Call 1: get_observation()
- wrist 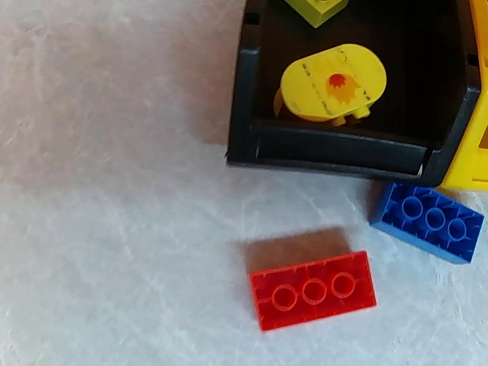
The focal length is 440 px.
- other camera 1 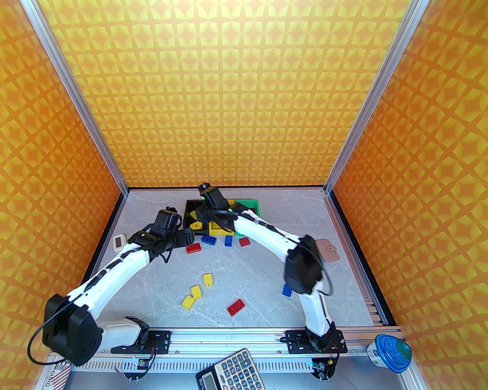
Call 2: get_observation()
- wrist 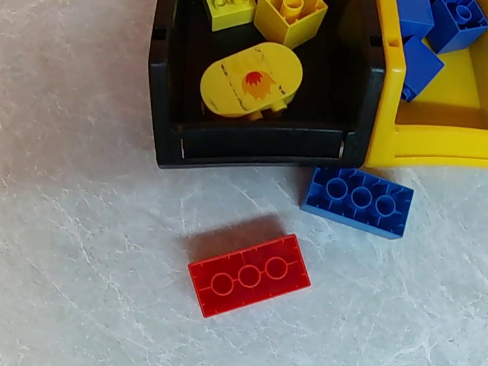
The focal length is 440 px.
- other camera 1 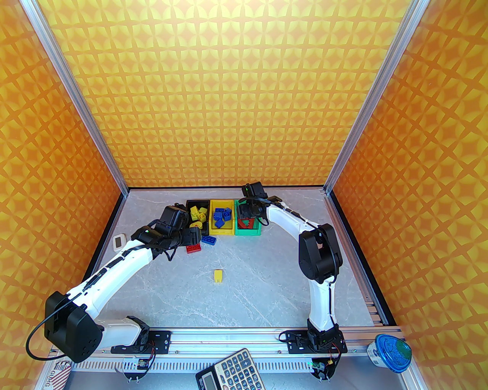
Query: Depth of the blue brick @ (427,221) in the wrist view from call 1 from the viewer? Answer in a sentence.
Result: I'd estimate 25.5 centimetres.
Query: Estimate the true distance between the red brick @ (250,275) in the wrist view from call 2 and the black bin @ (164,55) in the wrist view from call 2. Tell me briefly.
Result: About 12.8 centimetres.
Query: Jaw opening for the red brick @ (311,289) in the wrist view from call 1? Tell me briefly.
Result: Probably around 3.2 centimetres.
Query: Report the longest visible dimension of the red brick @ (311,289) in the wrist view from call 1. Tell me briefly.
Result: Estimated 6.5 centimetres.
